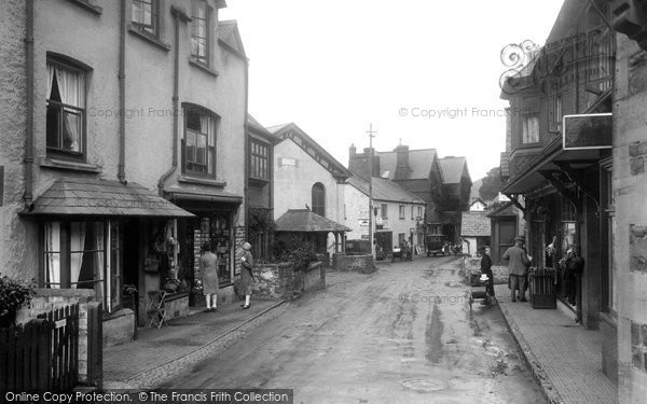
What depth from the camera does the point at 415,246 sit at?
56.1m

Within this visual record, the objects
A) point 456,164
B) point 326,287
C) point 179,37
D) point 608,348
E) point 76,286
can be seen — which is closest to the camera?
point 608,348

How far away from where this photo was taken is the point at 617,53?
17.7ft

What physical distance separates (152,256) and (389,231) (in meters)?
37.0

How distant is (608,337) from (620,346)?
3.61 metres

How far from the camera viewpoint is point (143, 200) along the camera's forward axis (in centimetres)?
1172

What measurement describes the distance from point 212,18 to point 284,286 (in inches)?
317

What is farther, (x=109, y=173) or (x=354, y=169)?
(x=354, y=169)

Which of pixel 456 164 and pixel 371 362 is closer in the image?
pixel 371 362

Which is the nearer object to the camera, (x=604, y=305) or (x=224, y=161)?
(x=604, y=305)

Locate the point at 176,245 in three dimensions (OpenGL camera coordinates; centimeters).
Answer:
(-357, -105, -1416)

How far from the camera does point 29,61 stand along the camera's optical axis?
954cm

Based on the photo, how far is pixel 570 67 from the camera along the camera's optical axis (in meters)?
14.6

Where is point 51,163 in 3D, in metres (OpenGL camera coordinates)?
(-4.66, 0.66, -10.00)

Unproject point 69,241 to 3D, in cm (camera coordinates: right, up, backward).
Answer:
(-444, -70, -1023)

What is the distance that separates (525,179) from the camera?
48.8 ft

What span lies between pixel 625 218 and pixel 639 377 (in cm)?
130

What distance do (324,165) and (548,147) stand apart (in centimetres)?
2702

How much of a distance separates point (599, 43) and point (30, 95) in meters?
10.5

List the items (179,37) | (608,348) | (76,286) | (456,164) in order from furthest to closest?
1. (456,164)
2. (179,37)
3. (76,286)
4. (608,348)

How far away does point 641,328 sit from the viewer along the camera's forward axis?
468 centimetres

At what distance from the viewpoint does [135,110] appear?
41.3ft

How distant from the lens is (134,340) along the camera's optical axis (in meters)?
11.2
